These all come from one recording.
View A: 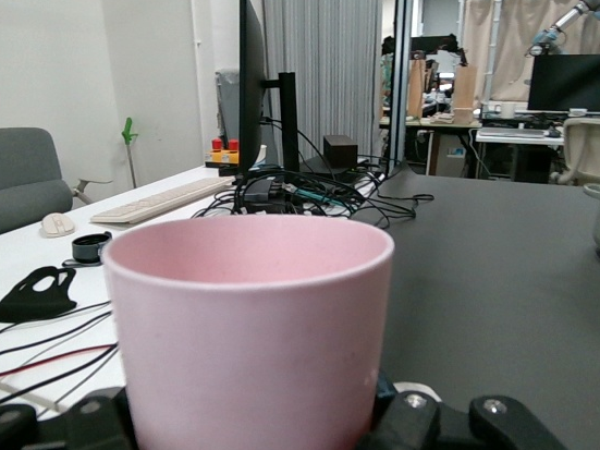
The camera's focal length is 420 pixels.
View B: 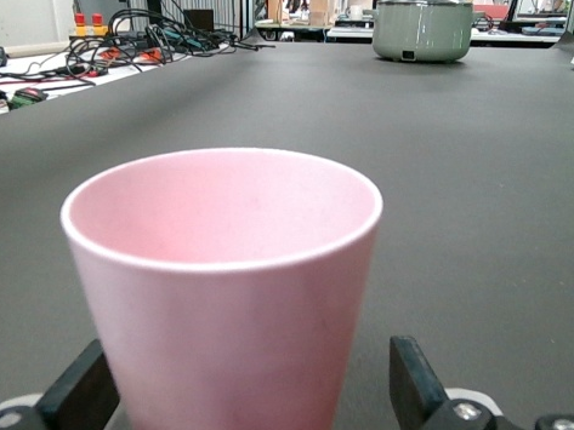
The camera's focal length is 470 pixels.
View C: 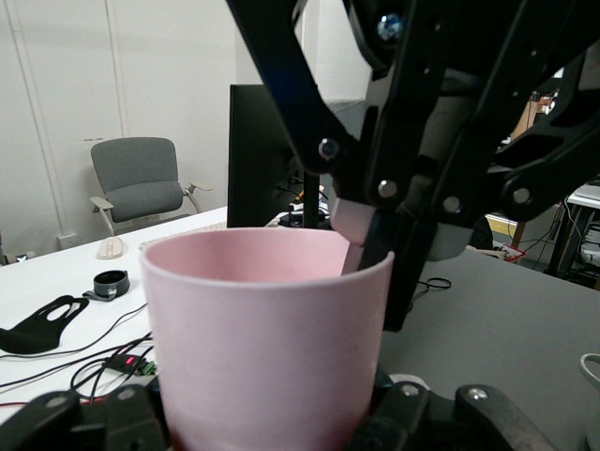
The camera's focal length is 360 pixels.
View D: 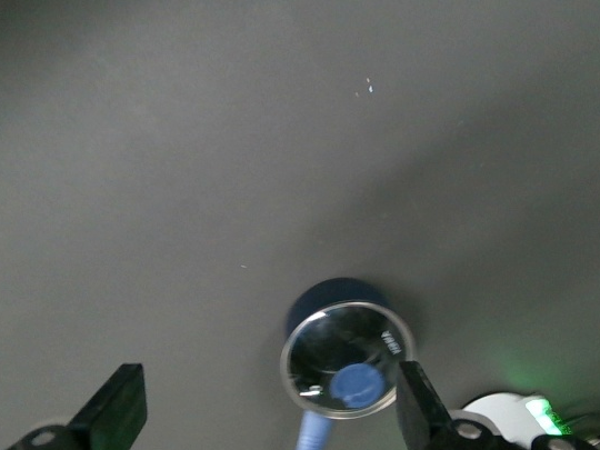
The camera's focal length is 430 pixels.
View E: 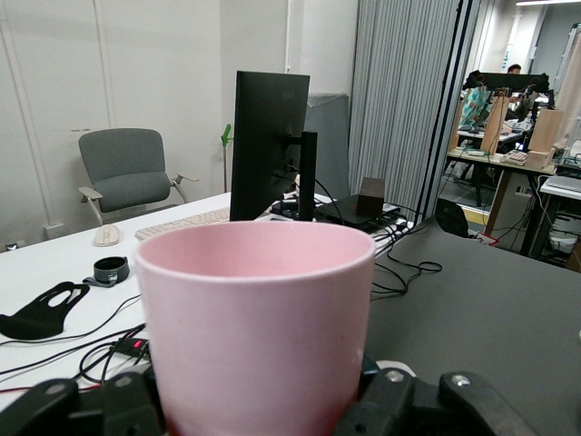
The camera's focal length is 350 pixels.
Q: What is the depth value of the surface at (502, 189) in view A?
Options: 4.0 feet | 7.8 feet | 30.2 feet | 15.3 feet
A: 4.0 feet
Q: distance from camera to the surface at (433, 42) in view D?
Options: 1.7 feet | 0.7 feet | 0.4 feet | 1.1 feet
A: 1.7 feet
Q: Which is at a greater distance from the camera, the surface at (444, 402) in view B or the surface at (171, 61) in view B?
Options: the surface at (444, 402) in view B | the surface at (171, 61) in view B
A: the surface at (171, 61) in view B
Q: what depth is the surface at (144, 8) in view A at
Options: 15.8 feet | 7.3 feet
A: 7.3 feet
